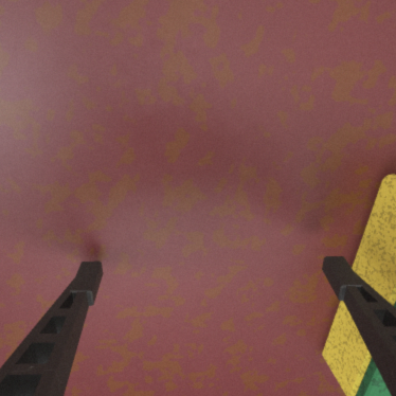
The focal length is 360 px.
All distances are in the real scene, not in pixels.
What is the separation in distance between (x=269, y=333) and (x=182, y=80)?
0.440ft

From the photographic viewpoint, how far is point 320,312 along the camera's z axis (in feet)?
0.615

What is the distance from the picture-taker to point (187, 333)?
17.8cm

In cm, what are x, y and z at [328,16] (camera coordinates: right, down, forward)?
(4.4, -6.2, 12.2)

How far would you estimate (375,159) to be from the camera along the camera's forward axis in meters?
0.152

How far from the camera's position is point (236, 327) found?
0.182 metres

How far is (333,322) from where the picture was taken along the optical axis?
193 mm

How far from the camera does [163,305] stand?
16.7cm

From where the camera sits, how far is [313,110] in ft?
0.450

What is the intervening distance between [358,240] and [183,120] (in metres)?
0.101

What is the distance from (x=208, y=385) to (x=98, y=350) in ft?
0.214

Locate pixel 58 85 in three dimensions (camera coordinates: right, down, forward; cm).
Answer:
(-4.6, -3.7, 11.6)

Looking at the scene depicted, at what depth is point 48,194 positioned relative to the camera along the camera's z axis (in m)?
0.132

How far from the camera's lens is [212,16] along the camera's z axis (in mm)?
115

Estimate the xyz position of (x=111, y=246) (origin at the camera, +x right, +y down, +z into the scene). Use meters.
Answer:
(-0.035, 0.020, 0.147)
